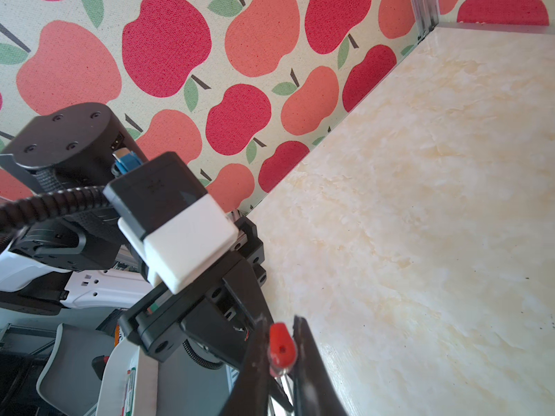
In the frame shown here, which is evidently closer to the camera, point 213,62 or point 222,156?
point 213,62

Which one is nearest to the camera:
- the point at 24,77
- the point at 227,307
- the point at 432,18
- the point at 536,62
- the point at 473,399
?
the point at 227,307

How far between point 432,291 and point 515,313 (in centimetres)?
8.5

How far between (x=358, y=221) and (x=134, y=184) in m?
0.432

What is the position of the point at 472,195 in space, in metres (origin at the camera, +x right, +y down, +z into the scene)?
(0.305, -0.019, 0.357)

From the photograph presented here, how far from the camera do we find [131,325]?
5.49 inches

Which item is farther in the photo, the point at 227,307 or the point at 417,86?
the point at 417,86

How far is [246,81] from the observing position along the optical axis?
0.545 metres

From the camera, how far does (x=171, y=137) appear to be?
56.3 cm

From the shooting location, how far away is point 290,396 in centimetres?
35.7

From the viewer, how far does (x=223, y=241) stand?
0.305 feet

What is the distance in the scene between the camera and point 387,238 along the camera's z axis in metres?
0.411

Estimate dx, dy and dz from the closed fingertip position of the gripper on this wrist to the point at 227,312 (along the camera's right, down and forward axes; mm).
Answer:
(-34, 19, 64)

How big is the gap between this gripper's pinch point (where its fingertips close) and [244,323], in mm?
73

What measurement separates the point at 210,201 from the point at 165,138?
1.783ft

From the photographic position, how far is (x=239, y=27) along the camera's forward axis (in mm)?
479

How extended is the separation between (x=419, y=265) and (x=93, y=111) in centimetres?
42.7

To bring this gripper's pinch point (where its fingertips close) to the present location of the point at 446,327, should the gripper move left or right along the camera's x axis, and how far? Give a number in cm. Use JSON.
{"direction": "right", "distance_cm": 22.4}

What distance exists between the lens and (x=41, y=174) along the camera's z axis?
0.454ft

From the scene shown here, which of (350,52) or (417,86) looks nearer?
(417,86)

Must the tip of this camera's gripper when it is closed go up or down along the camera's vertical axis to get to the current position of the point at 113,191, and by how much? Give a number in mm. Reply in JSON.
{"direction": "up", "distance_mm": 52}

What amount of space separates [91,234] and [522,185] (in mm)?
512

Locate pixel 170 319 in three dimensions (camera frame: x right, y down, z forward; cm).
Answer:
(-6.2, 6.0, 13.9)

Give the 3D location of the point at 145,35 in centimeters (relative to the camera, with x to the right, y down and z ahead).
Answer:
(-25.4, -31.1, 43.7)

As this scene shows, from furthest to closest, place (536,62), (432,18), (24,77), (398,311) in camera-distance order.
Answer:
(432,18) > (24,77) > (536,62) > (398,311)

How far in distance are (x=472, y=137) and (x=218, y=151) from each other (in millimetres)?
548

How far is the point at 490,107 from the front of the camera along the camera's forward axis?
0.395m
